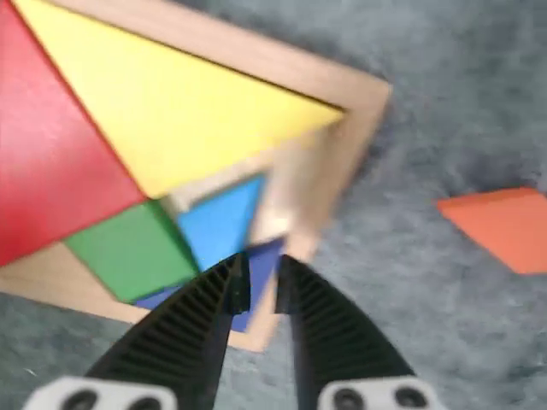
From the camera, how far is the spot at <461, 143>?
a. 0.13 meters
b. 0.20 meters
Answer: a
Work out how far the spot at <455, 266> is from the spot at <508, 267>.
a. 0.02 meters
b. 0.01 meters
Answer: a
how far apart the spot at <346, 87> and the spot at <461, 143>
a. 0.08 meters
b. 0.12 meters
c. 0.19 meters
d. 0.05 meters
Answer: d
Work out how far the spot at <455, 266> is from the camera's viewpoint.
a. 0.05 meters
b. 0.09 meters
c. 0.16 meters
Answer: c
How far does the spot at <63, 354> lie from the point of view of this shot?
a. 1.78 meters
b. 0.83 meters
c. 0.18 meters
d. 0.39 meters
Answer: c
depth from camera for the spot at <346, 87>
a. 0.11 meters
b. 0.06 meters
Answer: a
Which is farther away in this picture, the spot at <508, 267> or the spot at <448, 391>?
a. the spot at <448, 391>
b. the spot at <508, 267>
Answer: a
